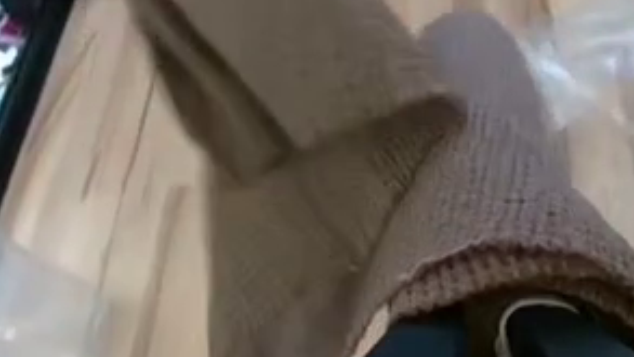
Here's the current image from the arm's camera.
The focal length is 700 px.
Q1. Give an estimate of the distance between the surface at (414, 336) and the surface at (470, 165). Tell me briefly.
A1. Looks like 3.9 centimeters.

Q2. At what distance from the camera does the surface at (414, 336) appear? Tell me briefly.
A2. 8.3 centimeters, roughly.

Q3. For this image, is the camera closer to the surface at (364, 68) or not, when compared with the surface at (589, 33)? (yes/no)
A3. Yes.

Q4. How far from the camera would you say the surface at (470, 165) is? Tell me briefly.
A4. Looks like 11.3 centimeters.

